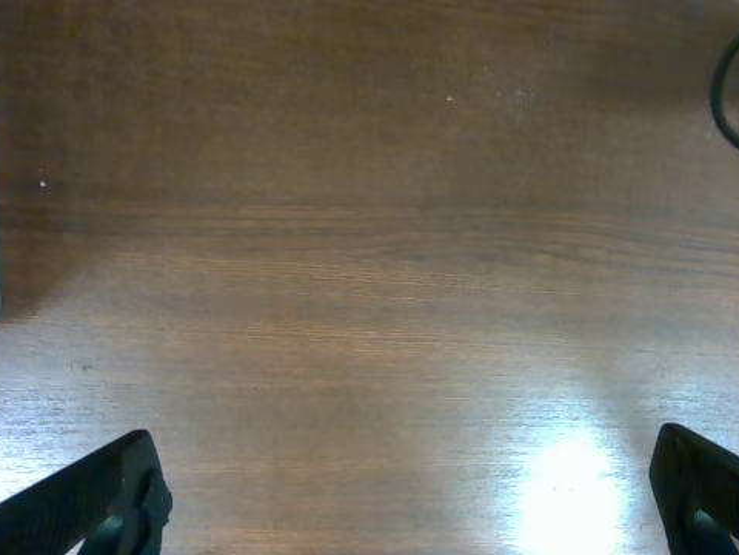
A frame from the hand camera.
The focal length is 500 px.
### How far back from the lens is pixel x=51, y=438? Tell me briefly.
About 378 mm from the camera.

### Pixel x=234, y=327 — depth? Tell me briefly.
Depth: 371 mm.

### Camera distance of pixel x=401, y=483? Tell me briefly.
Roughly 399 mm.

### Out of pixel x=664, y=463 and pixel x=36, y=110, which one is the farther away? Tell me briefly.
Pixel x=36, y=110.

